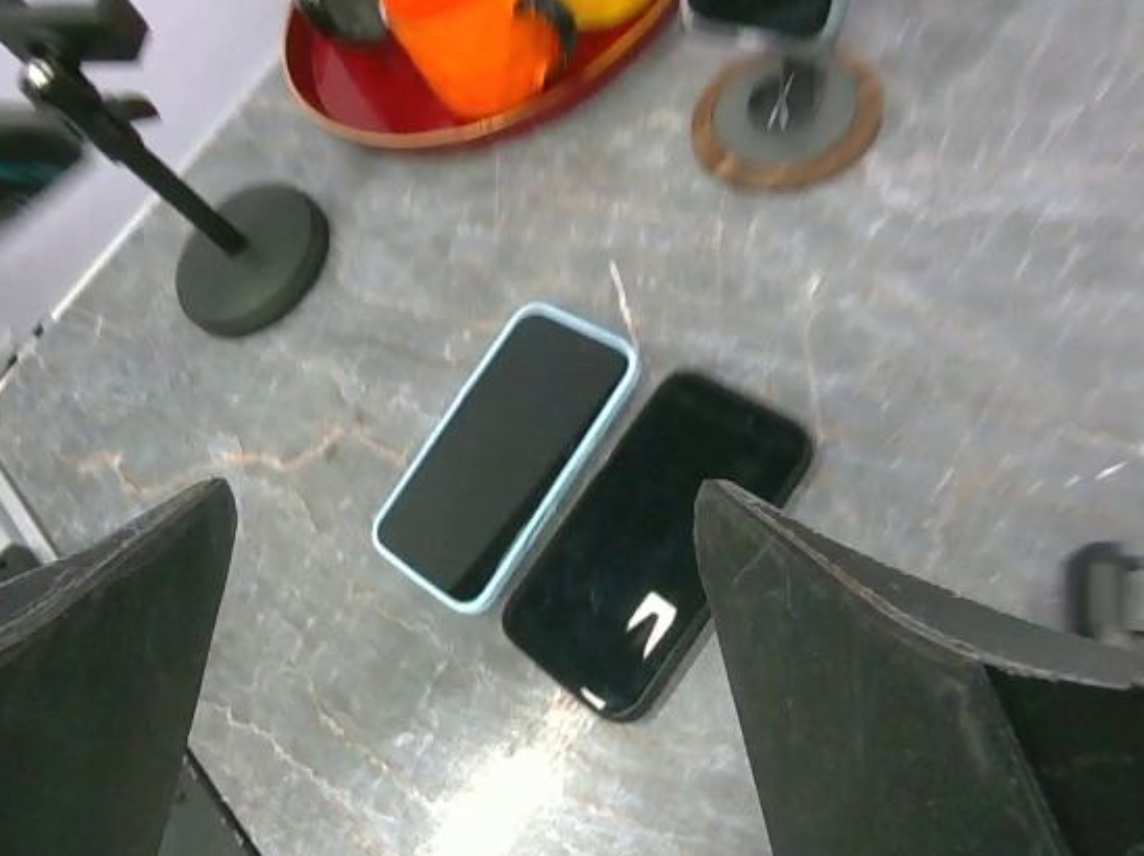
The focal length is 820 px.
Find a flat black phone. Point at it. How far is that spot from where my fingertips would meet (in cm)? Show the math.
Where the fingertips would meet: at (463, 501), depth ≈ 14.9 cm
Flat black phone: at (655, 542), depth ≈ 35.3 cm
Ahead = object depth - fingertip depth = 35.3 - 14.9 = 20.4 cm
Right of the fingertips ≈ 8.1 cm
Down from the fingertips ≈ 4.7 cm
Distance = sqrt(ahead^2 + right^2 + down^2) = sqrt(20.4^2 + 8.1^2 + 4.7^2) = 22.4 cm
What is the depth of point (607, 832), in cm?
32.3
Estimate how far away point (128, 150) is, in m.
0.43
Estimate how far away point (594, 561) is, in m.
0.36
